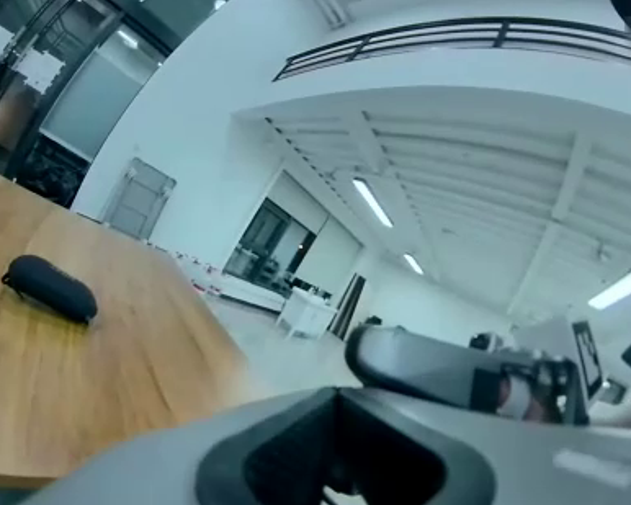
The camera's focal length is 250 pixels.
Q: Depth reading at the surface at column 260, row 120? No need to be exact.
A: Approx. 11 feet.
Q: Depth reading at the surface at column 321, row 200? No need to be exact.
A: Approx. 15 feet.
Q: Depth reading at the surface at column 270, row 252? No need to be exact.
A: Approx. 15 feet.
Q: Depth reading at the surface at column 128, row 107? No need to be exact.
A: Approx. 7 feet.
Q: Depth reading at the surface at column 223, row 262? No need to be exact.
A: Approx. 12 feet.
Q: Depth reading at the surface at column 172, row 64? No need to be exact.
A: Approx. 8 feet.
